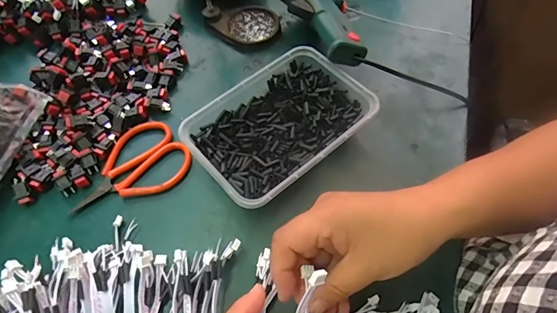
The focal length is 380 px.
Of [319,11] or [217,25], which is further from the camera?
[217,25]

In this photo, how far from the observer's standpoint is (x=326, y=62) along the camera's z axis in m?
0.383

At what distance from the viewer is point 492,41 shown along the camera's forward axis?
91.7 cm

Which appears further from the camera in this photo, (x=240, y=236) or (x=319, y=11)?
(x=319, y=11)

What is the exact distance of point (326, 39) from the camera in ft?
1.275

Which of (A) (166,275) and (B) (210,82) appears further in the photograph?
(B) (210,82)

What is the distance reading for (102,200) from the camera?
34.9cm

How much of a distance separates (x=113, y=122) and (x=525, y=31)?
907mm

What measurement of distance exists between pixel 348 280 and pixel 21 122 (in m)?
0.337

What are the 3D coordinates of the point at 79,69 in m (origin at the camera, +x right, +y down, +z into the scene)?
(-0.214, -0.094, 0.409)

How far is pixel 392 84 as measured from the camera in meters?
0.416

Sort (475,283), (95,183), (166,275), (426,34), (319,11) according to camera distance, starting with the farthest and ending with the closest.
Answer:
(426,34) → (319,11) → (95,183) → (166,275) → (475,283)

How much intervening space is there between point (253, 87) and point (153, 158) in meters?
0.120

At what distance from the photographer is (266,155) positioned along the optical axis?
347mm

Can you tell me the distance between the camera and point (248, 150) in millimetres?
352

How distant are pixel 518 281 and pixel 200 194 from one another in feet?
0.825

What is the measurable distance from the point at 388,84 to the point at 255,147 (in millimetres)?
170

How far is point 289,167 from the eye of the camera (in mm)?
337

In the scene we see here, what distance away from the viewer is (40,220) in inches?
13.43

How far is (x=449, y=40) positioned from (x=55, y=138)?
0.438 meters

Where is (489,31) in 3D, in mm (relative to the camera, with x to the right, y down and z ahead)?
(498, -294, 896)

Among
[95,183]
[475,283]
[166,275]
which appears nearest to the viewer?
[475,283]

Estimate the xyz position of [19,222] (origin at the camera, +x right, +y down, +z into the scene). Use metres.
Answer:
(-0.231, 0.060, 0.340)
